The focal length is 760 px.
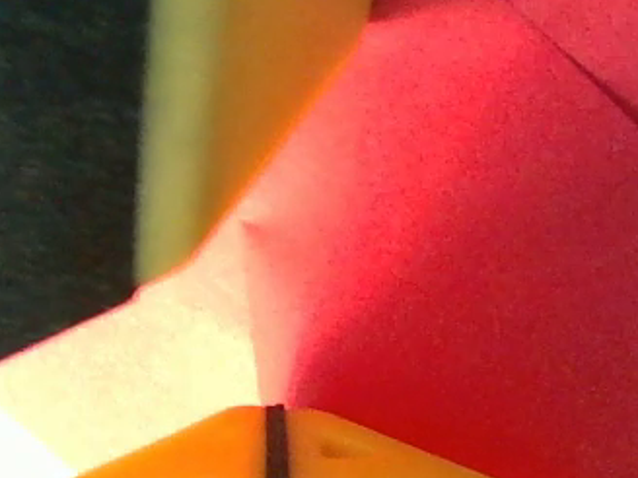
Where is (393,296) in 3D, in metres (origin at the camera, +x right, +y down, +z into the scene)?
(0.009, 0.007, 0.095)

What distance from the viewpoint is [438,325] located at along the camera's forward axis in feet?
0.309

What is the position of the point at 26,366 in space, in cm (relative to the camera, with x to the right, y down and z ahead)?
(-5.4, 2.4, 14.1)

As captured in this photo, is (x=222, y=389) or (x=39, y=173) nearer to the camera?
(x=39, y=173)

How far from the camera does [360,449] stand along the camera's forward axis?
0.080 m

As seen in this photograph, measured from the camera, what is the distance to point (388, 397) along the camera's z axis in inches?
4.01

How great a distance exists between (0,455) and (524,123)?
0.130 meters

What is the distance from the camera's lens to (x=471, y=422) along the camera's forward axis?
97 mm

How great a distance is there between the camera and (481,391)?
0.095 metres

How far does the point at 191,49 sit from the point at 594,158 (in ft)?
0.154

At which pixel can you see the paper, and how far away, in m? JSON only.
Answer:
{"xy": [576, 177], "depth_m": 0.080}

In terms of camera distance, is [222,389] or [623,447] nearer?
[623,447]

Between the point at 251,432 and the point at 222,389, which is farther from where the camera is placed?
the point at 222,389

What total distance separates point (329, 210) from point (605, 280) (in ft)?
0.106

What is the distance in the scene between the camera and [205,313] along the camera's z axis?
113mm

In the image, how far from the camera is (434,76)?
3.22 inches

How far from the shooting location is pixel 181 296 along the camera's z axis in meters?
0.114
